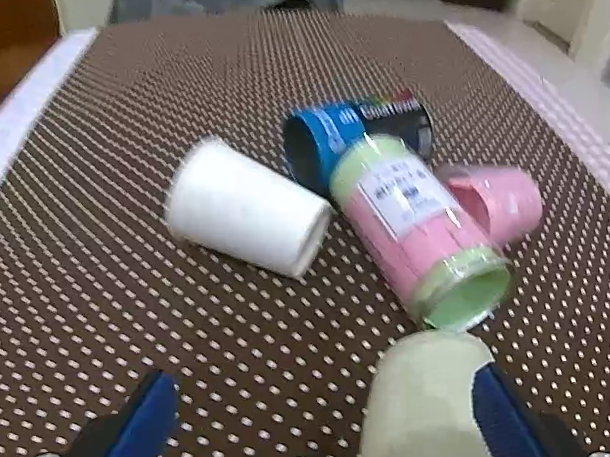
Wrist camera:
What is the length of the white paper cup at [230, 204] at its widest or tallest, whichever is longer? Reply in plain English. Answer: I'd guess 10.5 cm.
Not the length, the width: how wide is the white paper cup at [230, 204]? Reply in plain English. Answer: Somewhere near 5.9 cm.
Please estimate how far the white paper cup at [230, 204] lies from the pink cup at [499, 197]. Reply in plain English. Answer: I'd say 17.4 cm.
